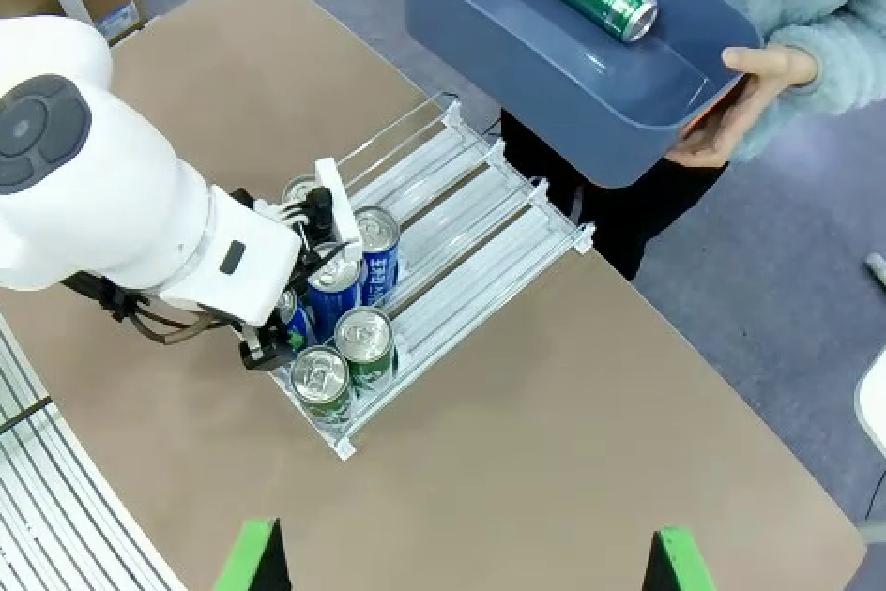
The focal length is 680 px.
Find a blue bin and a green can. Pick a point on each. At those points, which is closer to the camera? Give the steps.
Blue bin: at (616, 124), depth ~ 49.5 cm
Green can: at (363, 331), depth ~ 58.7 cm
Depths: 49.5 < 58.7
Answer: blue bin
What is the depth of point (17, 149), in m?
0.264
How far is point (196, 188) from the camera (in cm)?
37.6
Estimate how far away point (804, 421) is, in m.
1.696
